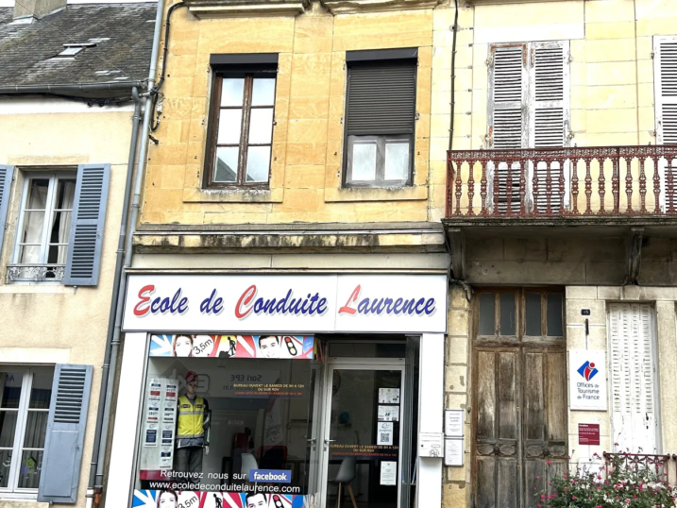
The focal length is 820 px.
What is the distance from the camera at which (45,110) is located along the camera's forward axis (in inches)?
425

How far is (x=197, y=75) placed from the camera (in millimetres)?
10507

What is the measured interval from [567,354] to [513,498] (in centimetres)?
164

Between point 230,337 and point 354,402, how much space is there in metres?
1.62

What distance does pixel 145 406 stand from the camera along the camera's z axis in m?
9.83

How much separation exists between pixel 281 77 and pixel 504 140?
9.42 ft

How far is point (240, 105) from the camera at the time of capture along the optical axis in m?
10.5

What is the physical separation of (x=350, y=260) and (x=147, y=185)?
277 cm

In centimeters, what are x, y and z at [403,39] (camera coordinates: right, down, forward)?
(79, -261, 992)

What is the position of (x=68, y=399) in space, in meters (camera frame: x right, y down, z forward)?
(-3.09, 1.68, 9.87)

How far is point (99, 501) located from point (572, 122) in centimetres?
687

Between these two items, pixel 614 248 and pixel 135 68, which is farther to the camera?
pixel 135 68

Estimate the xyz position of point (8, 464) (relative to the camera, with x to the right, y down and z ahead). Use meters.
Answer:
(-3.84, 2.45, 10.10)

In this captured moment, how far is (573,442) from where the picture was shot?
28.0 feet

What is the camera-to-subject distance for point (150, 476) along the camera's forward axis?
964cm

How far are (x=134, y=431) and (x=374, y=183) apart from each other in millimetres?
3955

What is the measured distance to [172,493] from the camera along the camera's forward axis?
31.2 ft

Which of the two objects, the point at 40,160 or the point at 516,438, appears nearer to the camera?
the point at 516,438

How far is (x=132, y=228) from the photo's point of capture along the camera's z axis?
10.2 metres

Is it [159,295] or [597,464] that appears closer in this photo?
[597,464]

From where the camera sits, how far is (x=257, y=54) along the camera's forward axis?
34.0ft
